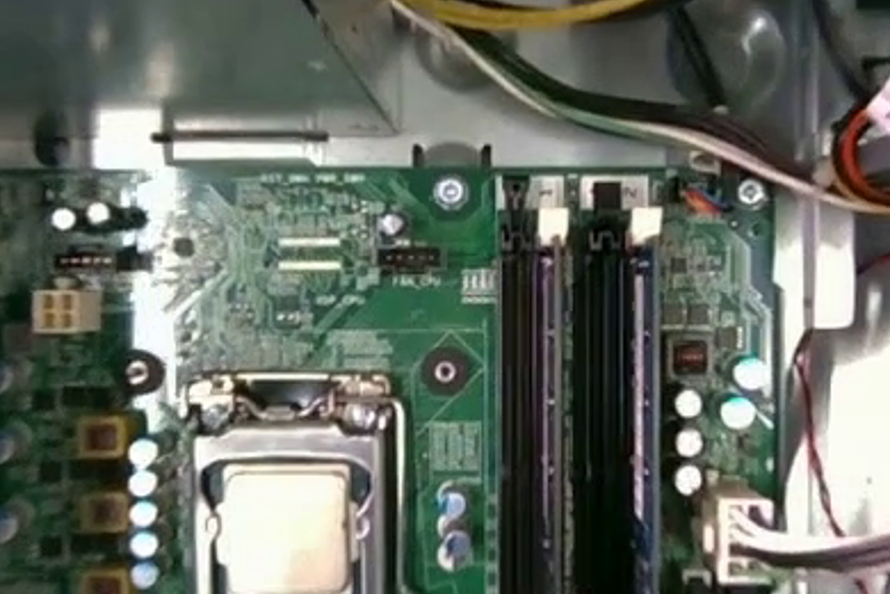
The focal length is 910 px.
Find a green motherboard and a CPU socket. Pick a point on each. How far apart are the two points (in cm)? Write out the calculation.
Green motherboard: pixel (160, 430), depth ≈ 22.0 cm
CPU socket: pixel (297, 451), depth ≈ 21.6 cm
Gap in the image plane ≈ 3.5 cm
Depth gap = 22.0 - 21.6 = 0.4 cm
Distance = √(gap in the image plane² + depth gap²) = √(3.5² + 0.4²) = 3.5 cm
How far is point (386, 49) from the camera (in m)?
0.202
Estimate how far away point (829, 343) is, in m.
0.235
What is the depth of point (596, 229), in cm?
20.9
